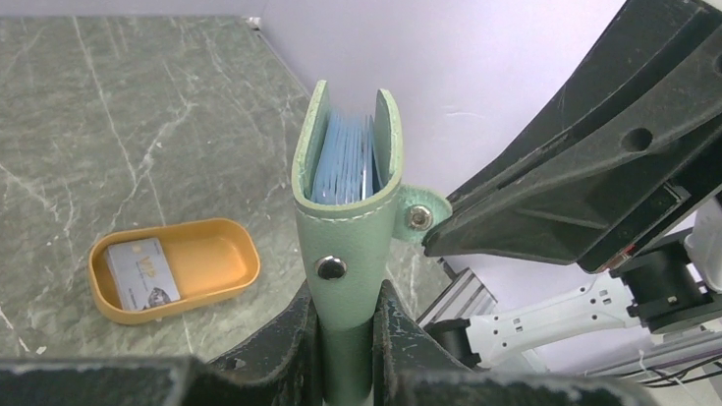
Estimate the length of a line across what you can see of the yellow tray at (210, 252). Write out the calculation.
Physical size ~ 10.9 cm
Opposite edges: (162, 227), (184, 311)
Size in pixels = sqrt((184 - 162)**2 + (311 - 227)**2) = 87 px
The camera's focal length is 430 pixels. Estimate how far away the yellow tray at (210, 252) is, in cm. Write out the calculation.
Depth = focal length * physical size / size in pixels = 430 * 10.9 / 87 = 53.9 cm
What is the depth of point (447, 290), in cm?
81.5
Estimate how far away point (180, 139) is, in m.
0.645
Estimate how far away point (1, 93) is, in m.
0.529
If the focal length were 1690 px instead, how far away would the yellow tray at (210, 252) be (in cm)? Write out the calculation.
Depth = focal length * physical size / size in pixels = 1690 * 10.9 / 87 = 211.7 cm
